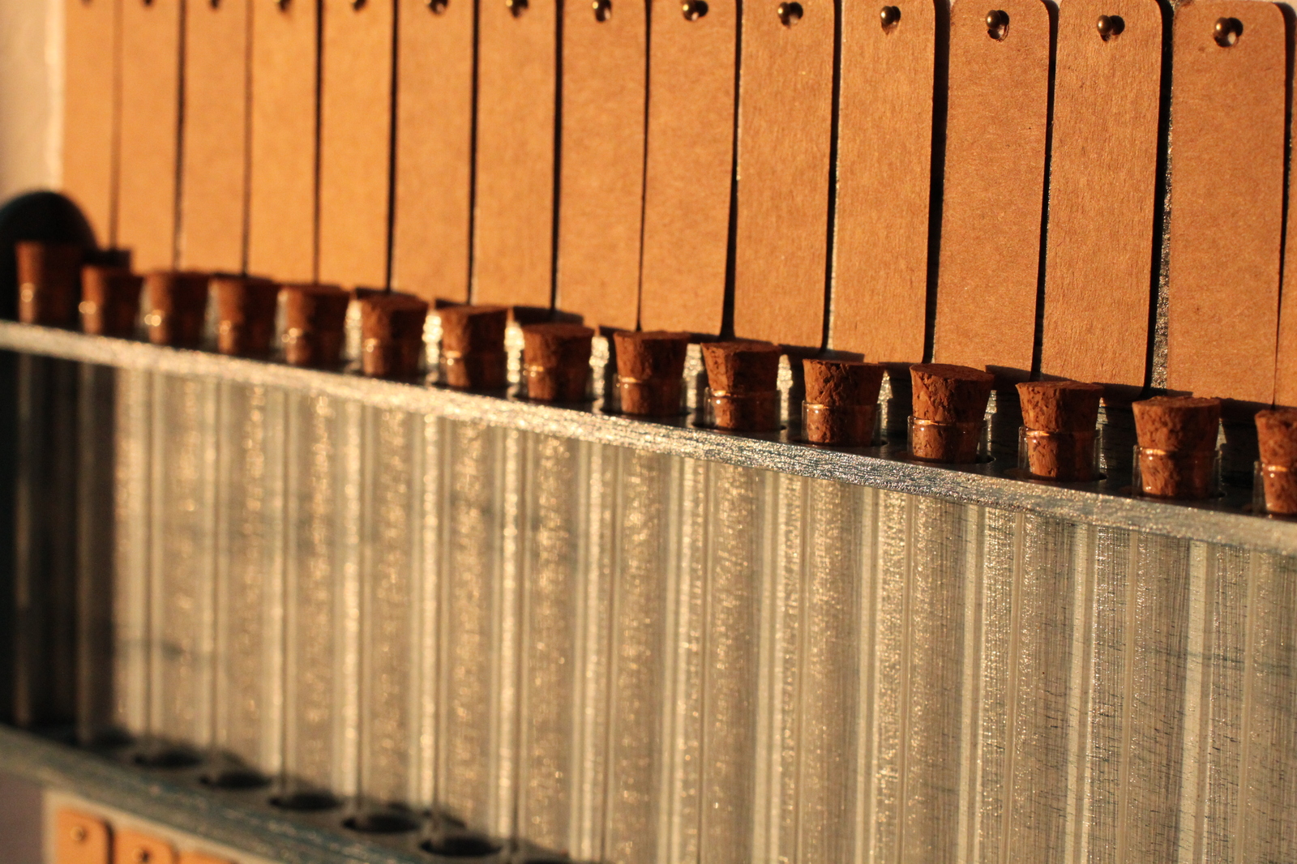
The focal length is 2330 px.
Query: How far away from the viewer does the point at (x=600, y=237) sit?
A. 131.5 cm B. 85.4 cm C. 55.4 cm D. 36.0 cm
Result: C. 55.4 cm
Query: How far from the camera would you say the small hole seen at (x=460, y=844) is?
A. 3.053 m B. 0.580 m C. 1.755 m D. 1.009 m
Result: B. 0.580 m
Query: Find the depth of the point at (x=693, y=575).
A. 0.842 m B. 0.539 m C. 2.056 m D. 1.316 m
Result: B. 0.539 m
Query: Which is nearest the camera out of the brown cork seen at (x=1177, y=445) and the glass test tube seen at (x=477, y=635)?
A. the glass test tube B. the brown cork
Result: B. the brown cork
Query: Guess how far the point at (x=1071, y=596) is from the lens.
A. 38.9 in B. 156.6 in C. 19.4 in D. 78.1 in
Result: C. 19.4 in
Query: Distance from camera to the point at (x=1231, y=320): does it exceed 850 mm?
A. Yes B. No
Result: B. No
